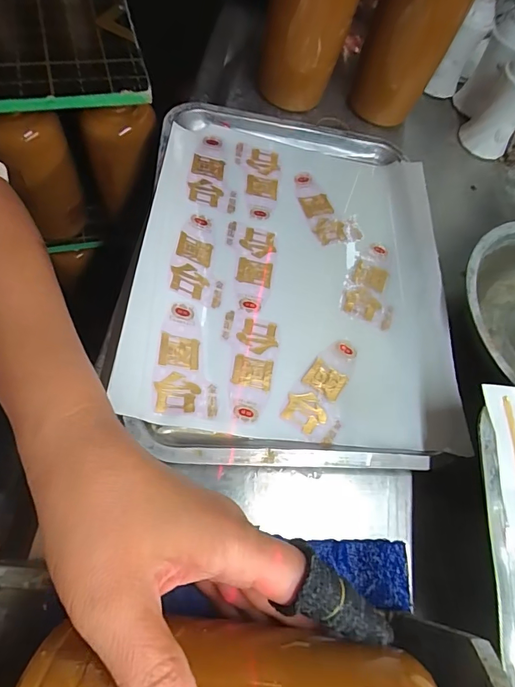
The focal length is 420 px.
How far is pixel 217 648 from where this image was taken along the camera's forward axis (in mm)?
175

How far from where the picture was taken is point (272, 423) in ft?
1.020

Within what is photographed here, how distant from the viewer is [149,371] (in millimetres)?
292

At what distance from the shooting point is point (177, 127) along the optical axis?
397mm

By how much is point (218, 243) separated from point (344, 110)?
0.264 metres

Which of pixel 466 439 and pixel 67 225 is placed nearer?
pixel 466 439

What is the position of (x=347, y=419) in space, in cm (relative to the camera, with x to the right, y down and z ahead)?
(7.1, 5.9, 32.4)

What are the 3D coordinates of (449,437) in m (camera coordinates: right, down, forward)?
(0.146, 0.072, 0.315)

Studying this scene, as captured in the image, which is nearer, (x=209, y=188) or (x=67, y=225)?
(x=209, y=188)

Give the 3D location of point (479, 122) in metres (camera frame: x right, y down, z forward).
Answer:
(0.260, -0.259, 0.478)

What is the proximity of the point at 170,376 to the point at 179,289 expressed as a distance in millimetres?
74

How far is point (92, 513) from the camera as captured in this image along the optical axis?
0.151 metres

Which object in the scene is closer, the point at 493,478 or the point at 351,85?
the point at 493,478

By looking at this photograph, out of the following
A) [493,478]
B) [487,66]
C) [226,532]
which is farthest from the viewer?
[487,66]

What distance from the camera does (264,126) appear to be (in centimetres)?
42.7

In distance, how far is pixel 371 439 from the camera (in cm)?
31.6

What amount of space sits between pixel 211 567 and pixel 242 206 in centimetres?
31.6

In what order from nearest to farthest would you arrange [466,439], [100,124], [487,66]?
1. [466,439]
2. [100,124]
3. [487,66]

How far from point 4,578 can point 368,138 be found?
49.0cm

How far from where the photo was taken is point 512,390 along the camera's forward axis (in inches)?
11.16

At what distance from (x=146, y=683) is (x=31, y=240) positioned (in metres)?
0.230

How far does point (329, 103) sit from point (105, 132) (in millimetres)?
259

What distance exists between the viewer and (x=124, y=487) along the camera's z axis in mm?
162
